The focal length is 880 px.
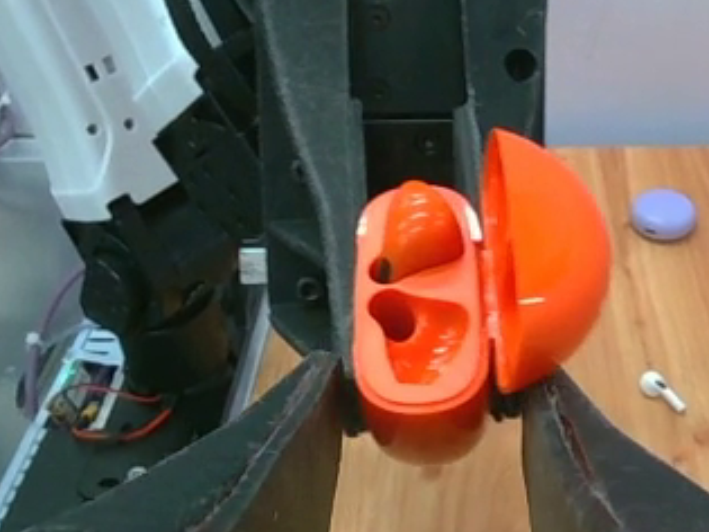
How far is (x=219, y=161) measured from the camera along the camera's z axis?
1.137ft

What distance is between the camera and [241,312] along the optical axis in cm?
59.9

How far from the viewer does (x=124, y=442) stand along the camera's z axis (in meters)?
0.532

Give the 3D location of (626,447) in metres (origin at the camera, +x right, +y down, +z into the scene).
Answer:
(0.032, 0.021, 0.098)

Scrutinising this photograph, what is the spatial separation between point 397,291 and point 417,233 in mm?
10

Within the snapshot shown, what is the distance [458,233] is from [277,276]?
0.086 m

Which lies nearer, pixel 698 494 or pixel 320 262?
pixel 698 494

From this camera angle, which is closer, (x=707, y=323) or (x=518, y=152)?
(x=518, y=152)

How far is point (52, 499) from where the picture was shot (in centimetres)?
50.8

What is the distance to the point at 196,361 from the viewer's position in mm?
532

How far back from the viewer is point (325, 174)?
0.588 feet

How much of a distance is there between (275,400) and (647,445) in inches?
16.65

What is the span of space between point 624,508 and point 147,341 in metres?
0.455

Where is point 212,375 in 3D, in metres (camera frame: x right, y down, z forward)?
(-0.084, 0.066, 0.545)

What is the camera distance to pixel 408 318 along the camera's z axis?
0.139 metres

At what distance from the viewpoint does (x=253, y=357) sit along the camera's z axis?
1.917 feet

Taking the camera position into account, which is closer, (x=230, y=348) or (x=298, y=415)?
(x=298, y=415)

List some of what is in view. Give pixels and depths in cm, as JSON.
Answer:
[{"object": "orange-red bud", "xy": [424, 233], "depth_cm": 14.0}]
